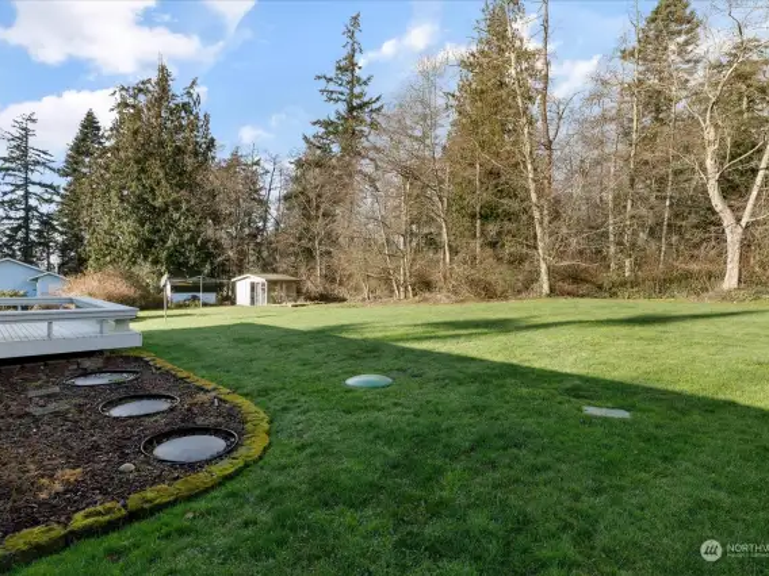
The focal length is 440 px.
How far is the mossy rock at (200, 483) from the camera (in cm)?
279.2
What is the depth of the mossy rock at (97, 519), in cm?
243.2
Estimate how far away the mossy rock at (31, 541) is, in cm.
222.5
